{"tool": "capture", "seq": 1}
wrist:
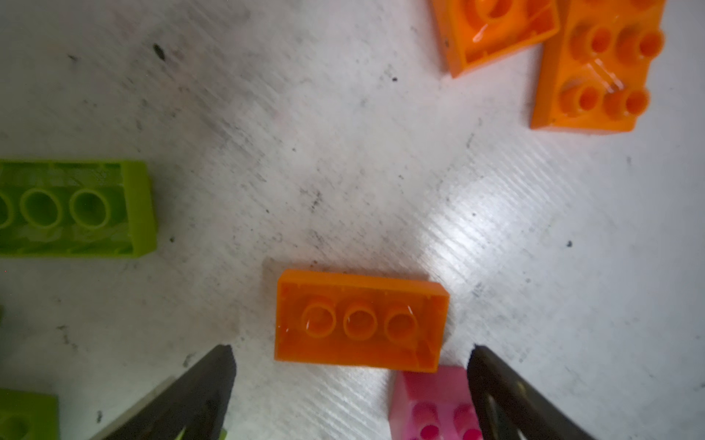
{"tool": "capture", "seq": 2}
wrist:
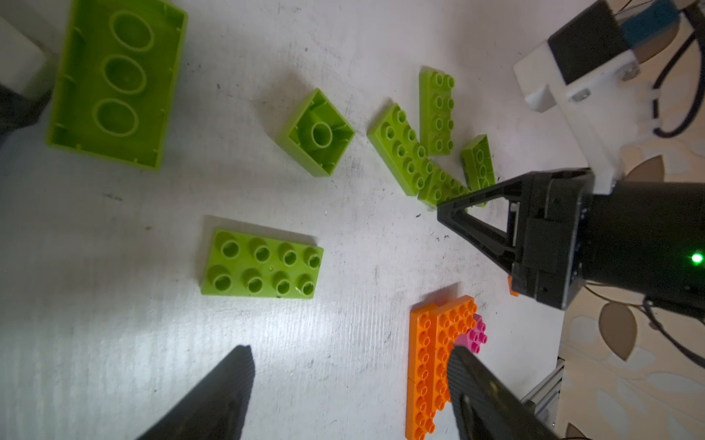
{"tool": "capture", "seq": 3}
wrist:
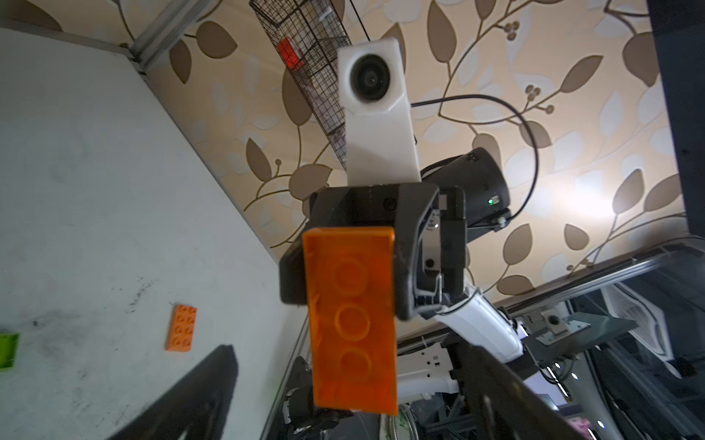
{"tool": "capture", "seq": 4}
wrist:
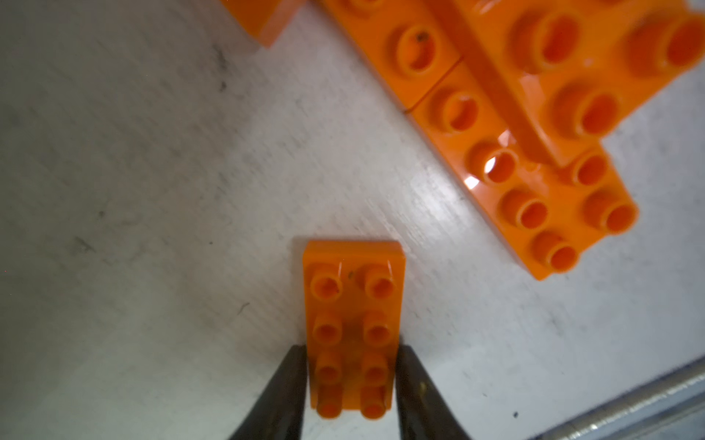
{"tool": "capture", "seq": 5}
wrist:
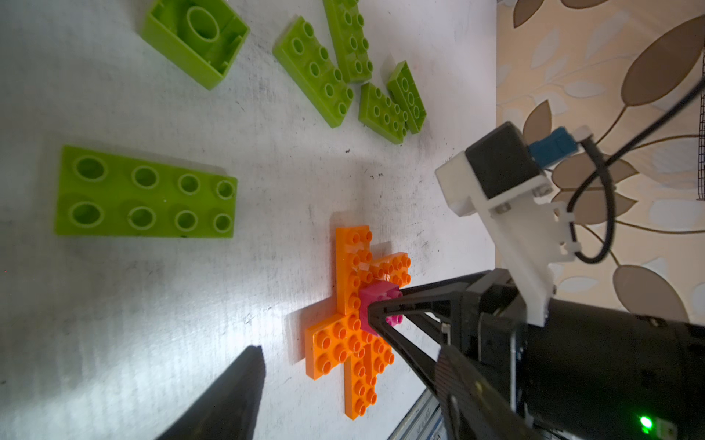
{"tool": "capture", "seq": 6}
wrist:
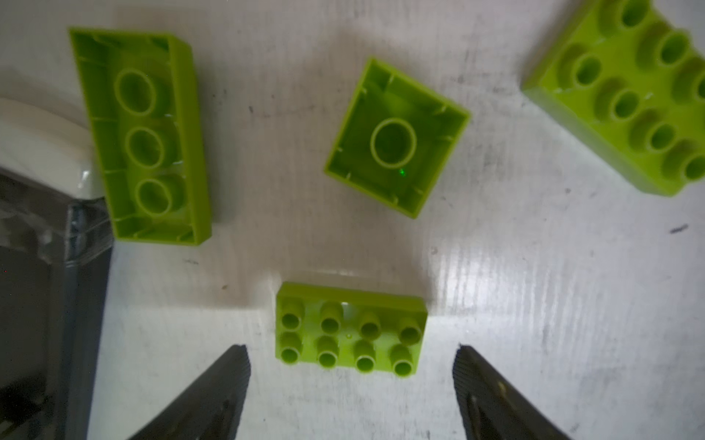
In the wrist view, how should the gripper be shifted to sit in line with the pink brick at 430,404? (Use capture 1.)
Needs 1.2 in to the right and 0.6 in down to point at the pink brick at 430,404.
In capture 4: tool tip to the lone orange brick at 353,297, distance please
Approximately 1.3 in.
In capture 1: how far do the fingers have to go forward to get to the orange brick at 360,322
0.2 in forward.
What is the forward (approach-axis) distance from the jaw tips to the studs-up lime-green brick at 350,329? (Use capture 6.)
Around 0.4 in forward.
